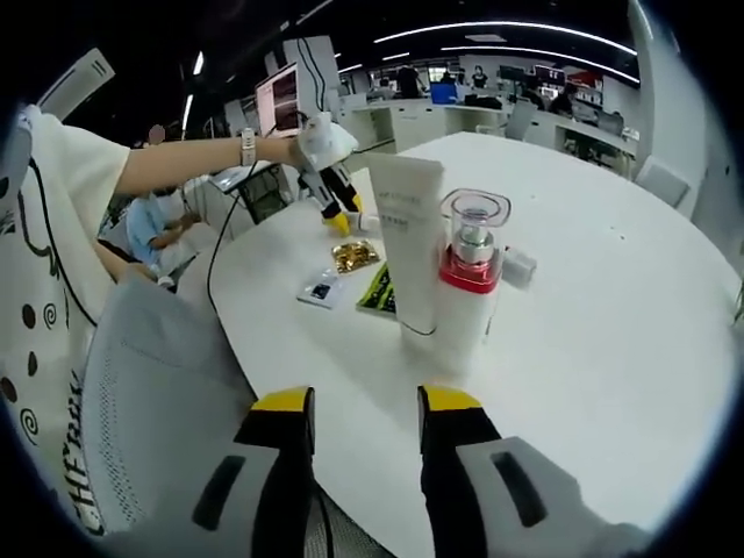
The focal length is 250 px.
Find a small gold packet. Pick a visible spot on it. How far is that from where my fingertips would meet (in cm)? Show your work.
Where the fingertips would meet: at (389, 379), depth ≈ 12.8 cm
Small gold packet: at (352, 256), depth ≈ 38.2 cm
Ahead = object depth - fingertip depth = 38.2 - 12.8 = 25.4 cm
Right of the fingertips ≈ -3.6 cm
Down from the fingertips ≈ -9.1 cm
Straight-line distance = sqrt(ahead^2 + right^2 + down^2) = sqrt(25.4^2 + (-3.6)^2 + (-9.1)^2) = 27.2 cm
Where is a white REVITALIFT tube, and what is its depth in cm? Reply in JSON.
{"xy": [407, 185], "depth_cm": 13.9}
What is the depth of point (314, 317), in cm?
30.7
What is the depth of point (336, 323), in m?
0.294
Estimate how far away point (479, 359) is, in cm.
22.2
